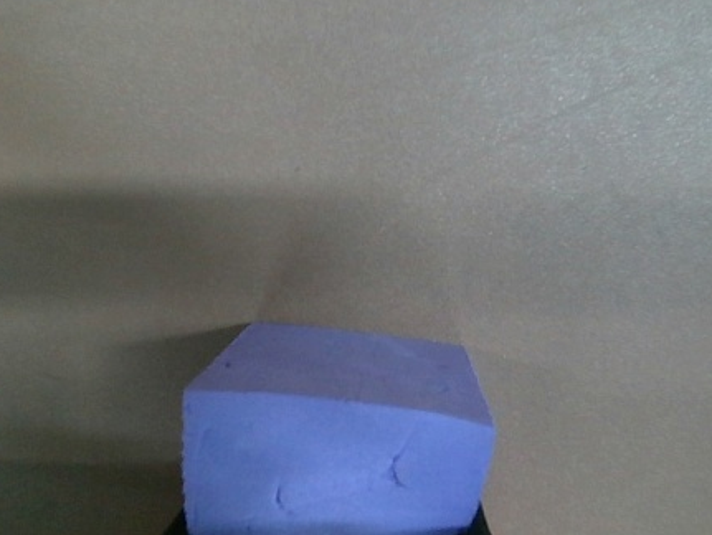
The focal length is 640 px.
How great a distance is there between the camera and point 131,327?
17.8 cm

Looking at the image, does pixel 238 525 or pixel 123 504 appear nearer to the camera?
pixel 238 525

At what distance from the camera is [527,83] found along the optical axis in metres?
0.165

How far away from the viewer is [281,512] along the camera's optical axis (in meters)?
0.120

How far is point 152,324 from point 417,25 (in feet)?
0.350

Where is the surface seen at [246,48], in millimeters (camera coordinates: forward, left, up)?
(167, 28, 57)

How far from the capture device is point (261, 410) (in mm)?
117

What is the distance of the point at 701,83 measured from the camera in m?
0.164

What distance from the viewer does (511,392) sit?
0.585 ft

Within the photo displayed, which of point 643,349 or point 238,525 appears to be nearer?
point 238,525

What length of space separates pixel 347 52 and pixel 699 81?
0.092 m

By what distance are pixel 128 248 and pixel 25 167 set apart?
0.113 ft

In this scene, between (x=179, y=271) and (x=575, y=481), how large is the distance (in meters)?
0.127

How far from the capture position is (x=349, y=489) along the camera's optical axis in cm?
11.9

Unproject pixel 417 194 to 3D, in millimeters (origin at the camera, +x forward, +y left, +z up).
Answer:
(171, -16, 20)

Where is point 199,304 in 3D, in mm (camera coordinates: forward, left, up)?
(177, 43, -10)

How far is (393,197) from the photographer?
0.171 metres

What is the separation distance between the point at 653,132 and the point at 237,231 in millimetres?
114

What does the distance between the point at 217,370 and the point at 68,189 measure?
78 mm

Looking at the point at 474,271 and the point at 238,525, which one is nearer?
the point at 238,525

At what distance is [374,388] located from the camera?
0.413ft
